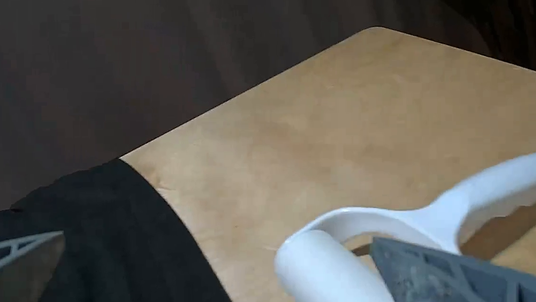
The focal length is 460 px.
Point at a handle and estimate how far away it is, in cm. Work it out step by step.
Pixel: (521, 180)
Edges: (482, 171), (507, 214)
Apparent span = sqrt((507 - 482)**2 + (214 - 171)**2) = 50 px
Physical span ~ 2.7 cm
Distance = focal length * physical span / apparent span = 460 * 2.7 / 50 = 24.8 cm
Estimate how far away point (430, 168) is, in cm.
33.1
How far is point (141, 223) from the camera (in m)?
0.396
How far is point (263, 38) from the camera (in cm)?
120.3
